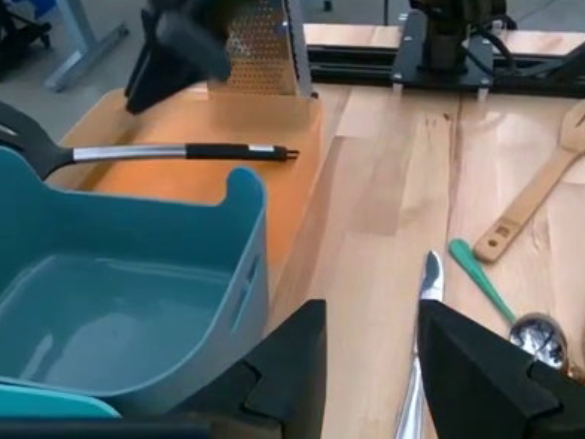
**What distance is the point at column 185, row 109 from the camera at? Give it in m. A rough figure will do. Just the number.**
0.58

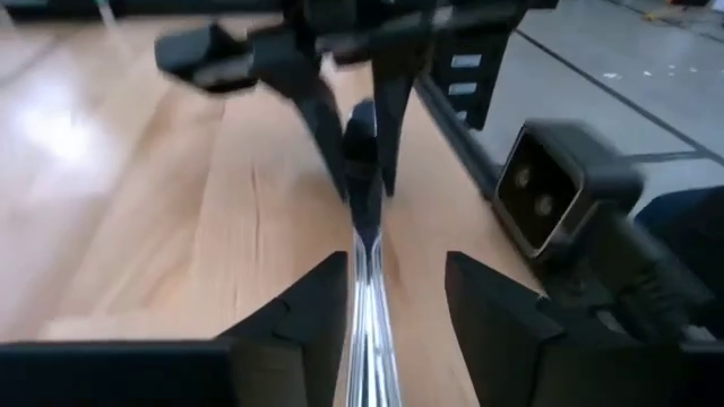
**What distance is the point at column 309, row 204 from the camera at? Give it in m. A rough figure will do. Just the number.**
0.19

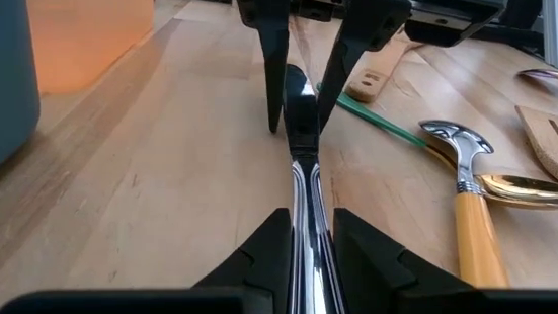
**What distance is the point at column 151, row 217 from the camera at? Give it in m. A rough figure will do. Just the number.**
0.14

